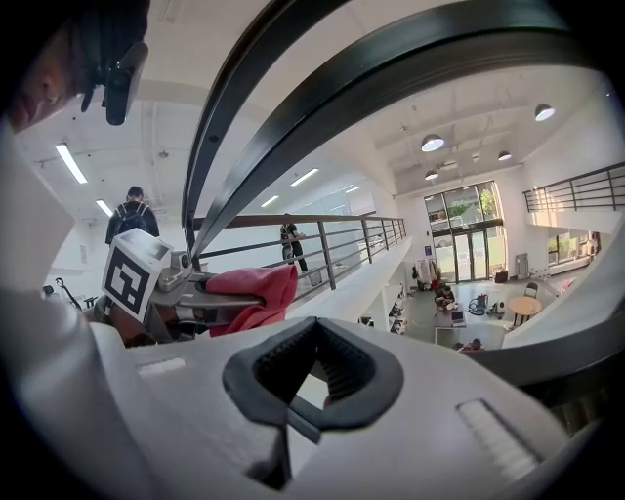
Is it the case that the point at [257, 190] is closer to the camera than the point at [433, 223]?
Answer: yes
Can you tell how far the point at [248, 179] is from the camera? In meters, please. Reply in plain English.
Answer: The point at [248, 179] sits 0.12 meters from the camera.
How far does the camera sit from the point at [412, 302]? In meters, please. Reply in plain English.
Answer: The point at [412, 302] appears at a camera distance of 5.28 meters.
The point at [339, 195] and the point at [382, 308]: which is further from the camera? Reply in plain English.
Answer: Comparing the point at [382, 308] and the point at [339, 195], the more distant object is the point at [339, 195].
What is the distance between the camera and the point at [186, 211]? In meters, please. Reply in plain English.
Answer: The range from the camera to the point at [186, 211] is 0.48 meters.
